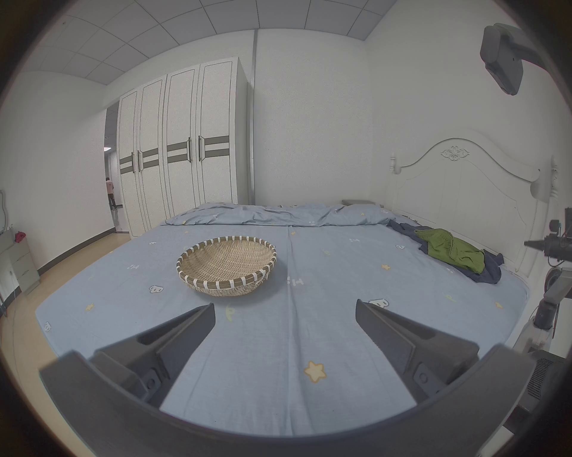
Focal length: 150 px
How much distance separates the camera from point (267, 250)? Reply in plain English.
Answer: Close to 0.490 metres.
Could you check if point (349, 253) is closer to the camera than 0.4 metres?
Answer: no
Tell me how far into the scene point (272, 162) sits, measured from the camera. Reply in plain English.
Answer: Looks like 1.795 metres.
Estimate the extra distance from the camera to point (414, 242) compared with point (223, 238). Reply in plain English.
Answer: Roughly 0.135 metres.
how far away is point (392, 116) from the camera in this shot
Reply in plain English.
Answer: The camera is 1.188 metres from point (392, 116).
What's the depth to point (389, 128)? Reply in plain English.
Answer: Depth: 1.287 metres.
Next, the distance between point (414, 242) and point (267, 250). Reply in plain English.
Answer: My estimate is 0.747 metres.
